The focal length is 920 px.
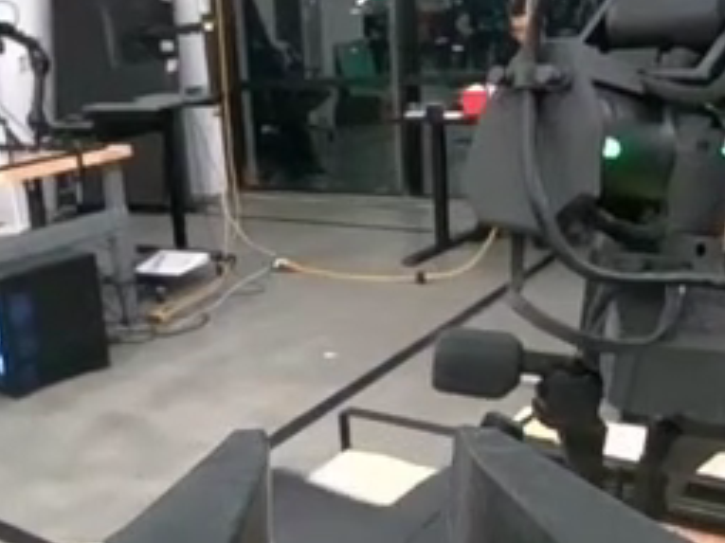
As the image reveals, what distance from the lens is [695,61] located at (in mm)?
427

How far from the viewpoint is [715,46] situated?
0.419 meters

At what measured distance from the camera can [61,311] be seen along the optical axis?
355.2 cm

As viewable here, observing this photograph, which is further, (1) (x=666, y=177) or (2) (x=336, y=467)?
(2) (x=336, y=467)

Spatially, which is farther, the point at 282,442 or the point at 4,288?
the point at 4,288

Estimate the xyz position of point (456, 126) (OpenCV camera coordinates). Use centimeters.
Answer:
(49.6, -79.1, 517.0)

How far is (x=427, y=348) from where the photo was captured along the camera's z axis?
3.736 meters

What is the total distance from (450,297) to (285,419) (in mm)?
1457

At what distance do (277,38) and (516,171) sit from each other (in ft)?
18.493

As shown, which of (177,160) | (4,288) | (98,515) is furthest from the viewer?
(177,160)

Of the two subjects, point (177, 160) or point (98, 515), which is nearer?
point (98, 515)

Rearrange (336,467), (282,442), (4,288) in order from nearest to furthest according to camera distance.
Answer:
(336,467) < (282,442) < (4,288)

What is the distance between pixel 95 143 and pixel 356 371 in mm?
1591

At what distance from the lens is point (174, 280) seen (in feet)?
14.572

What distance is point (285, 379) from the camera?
3.494m

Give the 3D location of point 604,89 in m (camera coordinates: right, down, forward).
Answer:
(0.103, -0.078, 0.414)

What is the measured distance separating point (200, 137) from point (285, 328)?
178.9 cm

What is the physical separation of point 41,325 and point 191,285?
109.2 centimetres

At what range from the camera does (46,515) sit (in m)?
2.559

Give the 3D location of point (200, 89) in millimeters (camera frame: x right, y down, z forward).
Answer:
(-891, -985, 4976)

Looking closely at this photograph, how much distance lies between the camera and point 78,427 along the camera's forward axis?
10.291 feet

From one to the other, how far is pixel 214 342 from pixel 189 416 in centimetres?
74.4

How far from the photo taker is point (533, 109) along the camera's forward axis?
0.392 metres
